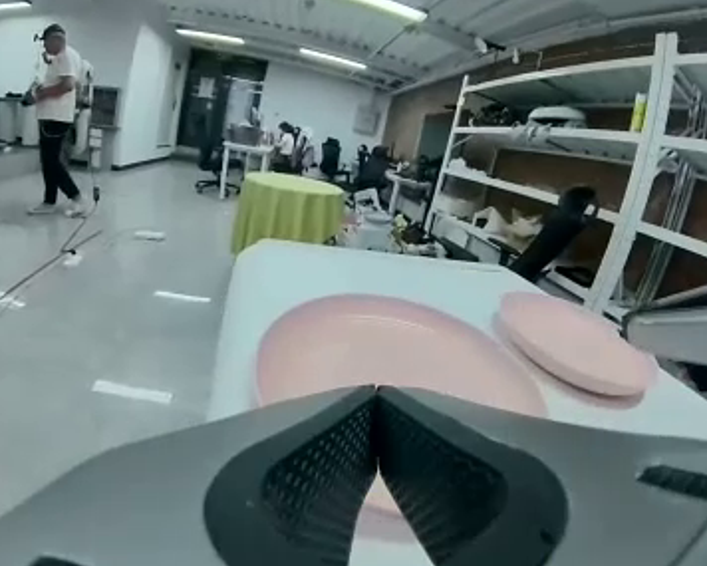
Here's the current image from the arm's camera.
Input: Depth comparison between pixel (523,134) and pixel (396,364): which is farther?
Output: pixel (523,134)
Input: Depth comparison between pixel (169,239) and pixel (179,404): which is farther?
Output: pixel (169,239)
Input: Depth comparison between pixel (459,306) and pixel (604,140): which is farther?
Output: pixel (604,140)
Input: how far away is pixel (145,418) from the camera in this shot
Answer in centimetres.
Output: 100.1 cm
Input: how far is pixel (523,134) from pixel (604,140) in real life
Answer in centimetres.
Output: 63.4 cm
